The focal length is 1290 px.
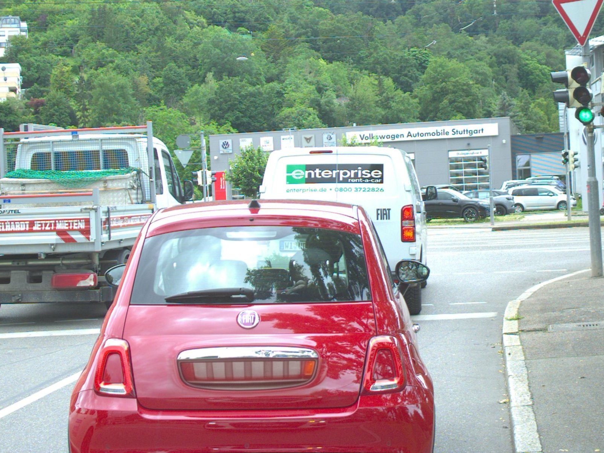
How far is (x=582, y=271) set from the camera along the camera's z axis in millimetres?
21140

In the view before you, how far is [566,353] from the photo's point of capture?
35.9 feet

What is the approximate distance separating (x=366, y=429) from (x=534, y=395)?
4166 millimetres

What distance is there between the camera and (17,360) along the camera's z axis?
12.3 meters

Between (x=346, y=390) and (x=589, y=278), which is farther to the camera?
(x=589, y=278)

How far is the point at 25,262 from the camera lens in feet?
51.6

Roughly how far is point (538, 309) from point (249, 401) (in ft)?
31.7

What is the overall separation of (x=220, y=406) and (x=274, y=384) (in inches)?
9.8

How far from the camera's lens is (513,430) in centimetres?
826

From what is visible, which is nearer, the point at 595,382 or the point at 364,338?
the point at 364,338

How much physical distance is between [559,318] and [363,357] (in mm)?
8341

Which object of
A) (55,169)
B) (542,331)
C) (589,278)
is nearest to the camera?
(542,331)

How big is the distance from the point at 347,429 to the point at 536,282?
1456 centimetres

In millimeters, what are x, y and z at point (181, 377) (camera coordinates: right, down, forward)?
(-493, 611, 5261)

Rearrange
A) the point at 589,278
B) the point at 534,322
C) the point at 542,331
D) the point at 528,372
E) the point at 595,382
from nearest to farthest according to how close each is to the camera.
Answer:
1. the point at 595,382
2. the point at 528,372
3. the point at 542,331
4. the point at 534,322
5. the point at 589,278

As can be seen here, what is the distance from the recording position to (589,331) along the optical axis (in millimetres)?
12186

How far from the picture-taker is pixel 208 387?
535cm

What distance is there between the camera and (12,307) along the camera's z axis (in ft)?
47.5

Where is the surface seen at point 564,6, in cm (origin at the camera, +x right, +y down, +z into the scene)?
(368, -305, 1813)

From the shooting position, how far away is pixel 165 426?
204 inches

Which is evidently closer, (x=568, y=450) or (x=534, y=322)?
(x=568, y=450)

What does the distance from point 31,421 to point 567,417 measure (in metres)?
3.59

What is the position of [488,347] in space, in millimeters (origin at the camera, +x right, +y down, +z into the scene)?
(1785, 1156, 12416)
